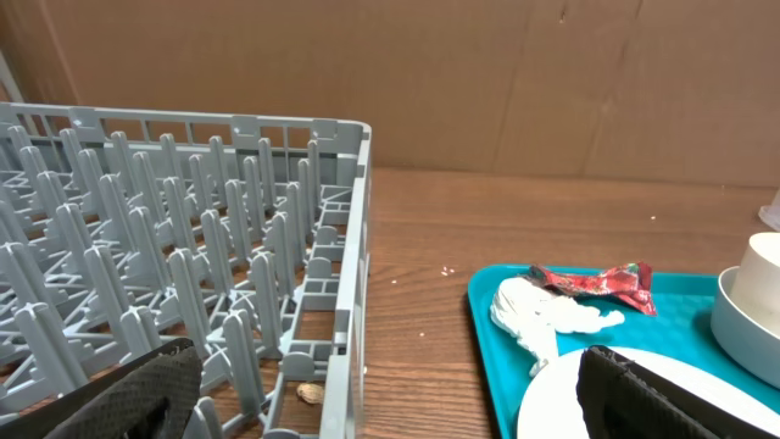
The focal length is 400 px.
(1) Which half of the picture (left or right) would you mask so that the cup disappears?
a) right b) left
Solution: a) right
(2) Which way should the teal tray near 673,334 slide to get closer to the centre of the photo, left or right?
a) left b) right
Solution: a) left
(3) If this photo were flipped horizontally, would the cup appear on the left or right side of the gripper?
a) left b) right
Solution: a) left
